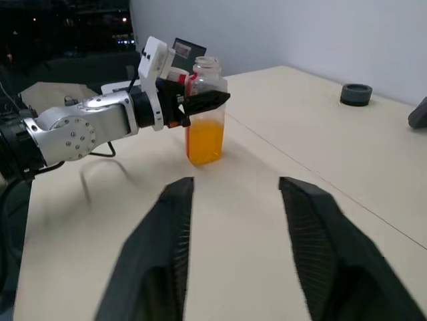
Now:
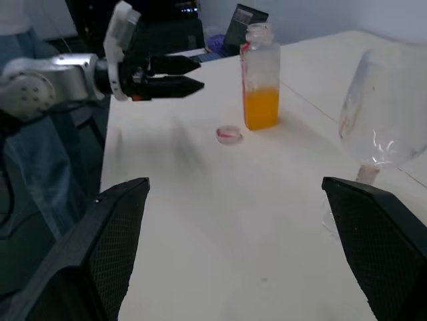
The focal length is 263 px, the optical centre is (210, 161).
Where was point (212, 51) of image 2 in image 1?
hidden
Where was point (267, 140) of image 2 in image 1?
[214, 172]
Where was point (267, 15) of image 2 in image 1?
[205, 49]
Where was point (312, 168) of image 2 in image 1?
[261, 199]
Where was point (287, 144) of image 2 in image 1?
[234, 176]
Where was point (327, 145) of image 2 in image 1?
[272, 174]
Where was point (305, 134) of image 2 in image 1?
[251, 165]
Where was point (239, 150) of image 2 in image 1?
hidden
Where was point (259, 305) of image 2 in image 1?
out of view
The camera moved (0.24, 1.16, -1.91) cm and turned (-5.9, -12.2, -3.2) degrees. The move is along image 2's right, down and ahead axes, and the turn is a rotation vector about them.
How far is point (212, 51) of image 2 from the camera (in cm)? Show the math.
Match in image 1: hidden, so can't triangulate
Depth by eye ≈ 104.6 cm
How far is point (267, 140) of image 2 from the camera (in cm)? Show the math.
Match in image 1: (214, 172)
Lens distortion: small
Corrected for the turn = (214, 172) rotated by (5.9, 12.2, 3.2) degrees = (271, 147)
Disparity in y = 147 − 140 = 7 px, too small to triangulate
Depth by eye ≈ 40.5 cm
